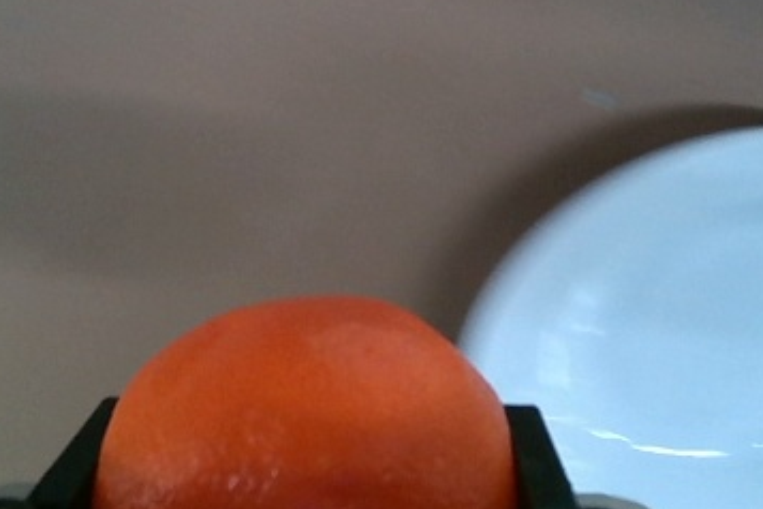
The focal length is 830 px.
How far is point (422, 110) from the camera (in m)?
0.310
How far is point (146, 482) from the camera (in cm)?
11.9
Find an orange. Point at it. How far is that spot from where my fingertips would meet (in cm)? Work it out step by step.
Where the fingertips would meet: pixel (320, 465), depth ≈ 16.4 cm
Orange: pixel (306, 484), depth ≈ 11.6 cm
Ahead = object depth − fingertip depth = 11.6 − 16.4 = -4.8 cm
Right of the fingertips ≈ 0.1 cm
Down from the fingertips ≈ -1.6 cm
Total distance = √(ahead² + right² + down²) = √((-4.8)² + 0.1² + (-1.6)²) = 5.1 cm
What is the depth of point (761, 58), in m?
0.302
